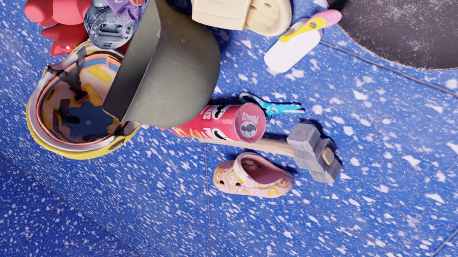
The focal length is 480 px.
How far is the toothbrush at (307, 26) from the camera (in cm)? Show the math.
Opposite edges: (279, 38), (341, 14)
Actual size parallel to the image plane ≈ 8.7 cm
Size in the image = √((341 − 279)² + (38 − 14)²) = 66 px
Depth = focal length × actual size / size in the image = 480 × 8.7 / 66 = 63.3 cm
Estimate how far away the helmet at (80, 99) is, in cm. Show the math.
Opposite edges: (83, 42), (82, 159)
Actual size parallel to the image plane ≈ 22.8 cm
Size in the image = √((83 − 82)² + (159 − 42)²) = 117 px
Depth = focal length × actual size / size in the image = 480 × 22.8 / 117 = 93.5 cm
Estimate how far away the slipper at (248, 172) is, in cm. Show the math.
Opposite edges: (214, 169), (294, 179)
Actual size parallel to the image plane ≈ 16.8 cm
Size in the image = √((294 − 214)² + (179 − 169)²) = 81 px
Depth = focal length × actual size / size in the image = 480 × 16.8 / 81 = 99.6 cm
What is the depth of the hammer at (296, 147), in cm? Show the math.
Opposite edges: (201, 138), (332, 183)
Actual size parallel to the image plane ≈ 27.1 cm
Size in the image = √((332 − 201)² + (183 − 138)²) = 139 px
Depth = focal length × actual size / size in the image = 480 × 27.1 / 139 = 93.6 cm
